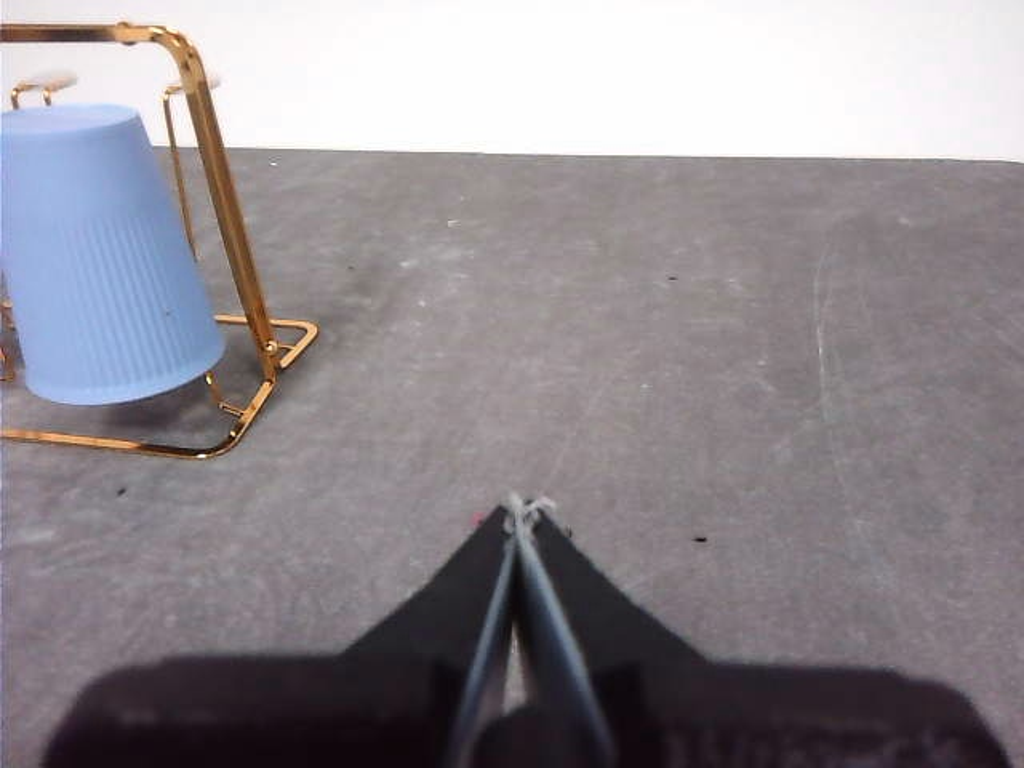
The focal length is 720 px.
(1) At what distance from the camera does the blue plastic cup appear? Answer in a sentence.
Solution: Its depth is about 283 mm.
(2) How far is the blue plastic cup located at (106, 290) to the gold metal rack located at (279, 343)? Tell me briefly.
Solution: ~138 mm
